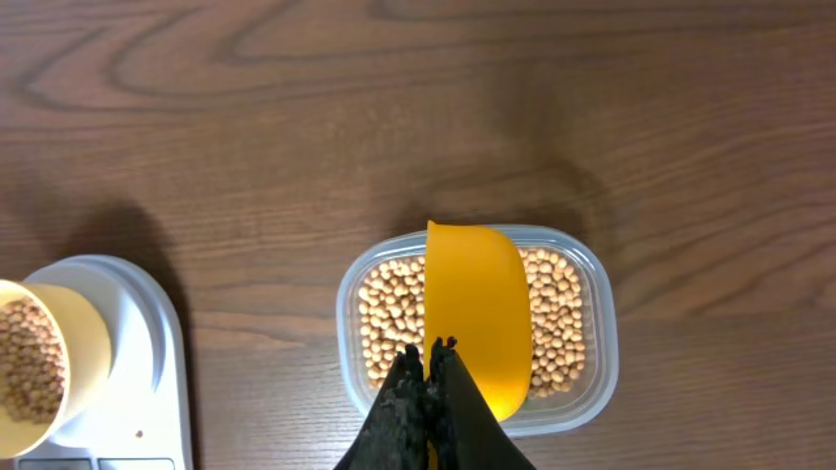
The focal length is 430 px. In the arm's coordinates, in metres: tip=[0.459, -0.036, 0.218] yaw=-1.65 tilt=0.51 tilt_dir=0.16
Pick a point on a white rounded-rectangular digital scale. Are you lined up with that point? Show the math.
White rounded-rectangular digital scale: at (128, 435)
Going straight down, the gripper lands at: (454, 298)
Error right in the image ≈ -0.259 m
Error up in the image ≈ -0.114 m
Image right, in the arm's axes = (cos(yaw), sin(yaw)) = (cos(-1.65), sin(-1.65)) = (-0.079, -0.997)
Image up, in the arm's axes = (-sin(yaw), cos(yaw)) = (0.997, -0.079)
Move = error right · image right + error up · image up = -0.259 · (-0.079, -0.997) + (-0.114) · (0.997, -0.079) = (-0.093, 0.267) m
New position = tip + move = (0.459, -0.036) + (-0.093, 0.267) = (0.366, 0.231) m
Length of the move = √((-0.093)² + 0.267²) = 0.283 m
Lined up (within 0.02 m)? 0.283 ≥ 0.02, so no
